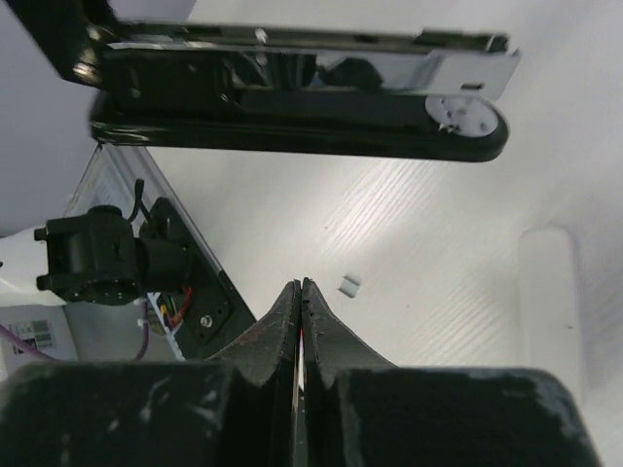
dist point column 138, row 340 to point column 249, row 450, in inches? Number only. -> 21.4
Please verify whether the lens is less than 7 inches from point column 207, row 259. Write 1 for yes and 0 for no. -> 0
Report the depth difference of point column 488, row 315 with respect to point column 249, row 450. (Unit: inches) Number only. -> 9.0
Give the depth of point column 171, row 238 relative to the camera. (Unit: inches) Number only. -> 18.8
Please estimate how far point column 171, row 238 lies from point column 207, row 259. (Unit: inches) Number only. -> 2.6
